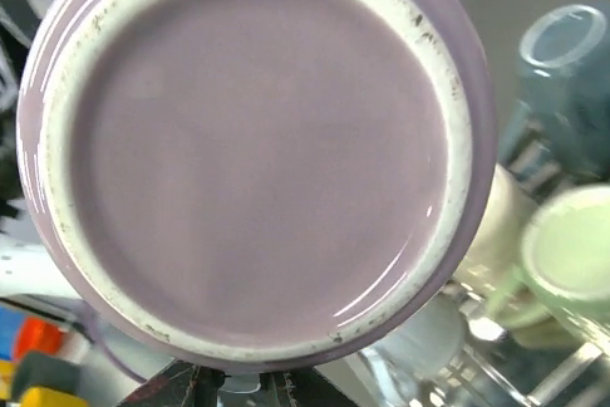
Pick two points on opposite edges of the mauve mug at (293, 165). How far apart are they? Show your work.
Real span ≈ 8.5 cm
Edge pixels: (20, 165), (492, 165)
Span in pixels = 492 − 20 = 472 px
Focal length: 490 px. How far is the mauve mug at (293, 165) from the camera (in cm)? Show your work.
Distance = focal length × real span / span in pixels = 490 × 8.5 / 472 = 8.8 cm
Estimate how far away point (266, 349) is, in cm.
9.4
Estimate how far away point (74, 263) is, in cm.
9.1
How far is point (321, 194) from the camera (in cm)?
9.1
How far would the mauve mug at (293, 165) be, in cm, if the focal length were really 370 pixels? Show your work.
Distance = focal length × real span / span in pixels = 370 × 8.5 / 472 = 6.7 cm
